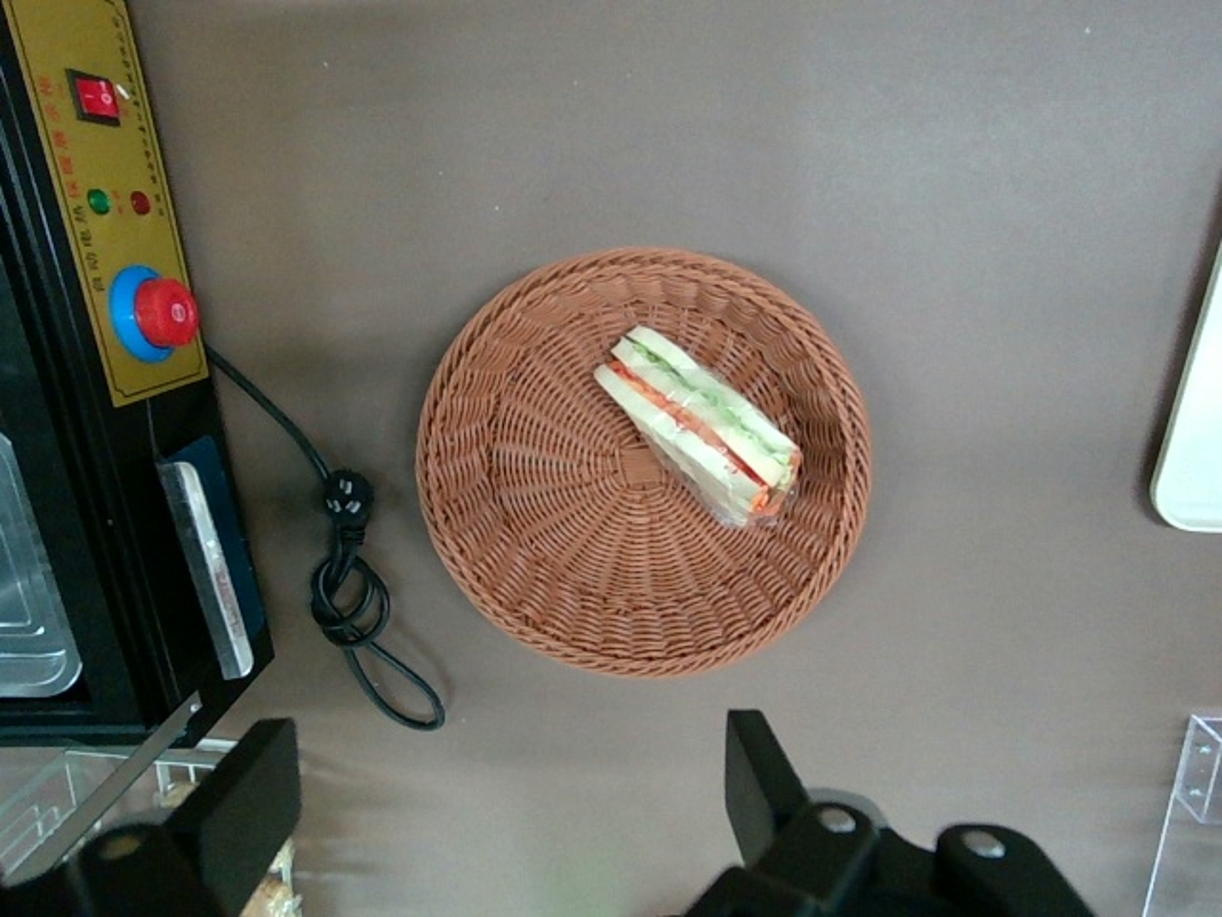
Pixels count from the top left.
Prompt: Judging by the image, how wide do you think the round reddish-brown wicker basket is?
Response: 29.1 centimeters

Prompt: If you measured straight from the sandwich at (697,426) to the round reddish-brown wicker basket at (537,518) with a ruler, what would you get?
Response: 16.3 centimeters

